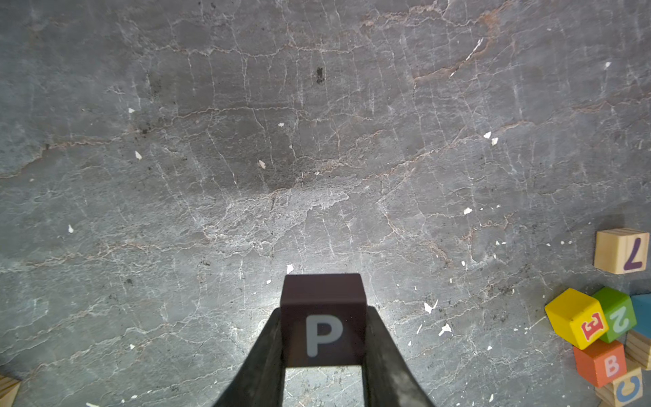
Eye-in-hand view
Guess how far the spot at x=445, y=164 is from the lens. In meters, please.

0.16 m.

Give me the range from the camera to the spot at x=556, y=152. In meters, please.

0.18 m.

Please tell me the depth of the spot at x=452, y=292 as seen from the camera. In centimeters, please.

18 cm.

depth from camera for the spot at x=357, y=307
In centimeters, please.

8 cm.

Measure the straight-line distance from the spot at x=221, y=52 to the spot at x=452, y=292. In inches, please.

9 in.

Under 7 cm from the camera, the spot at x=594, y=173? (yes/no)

No.

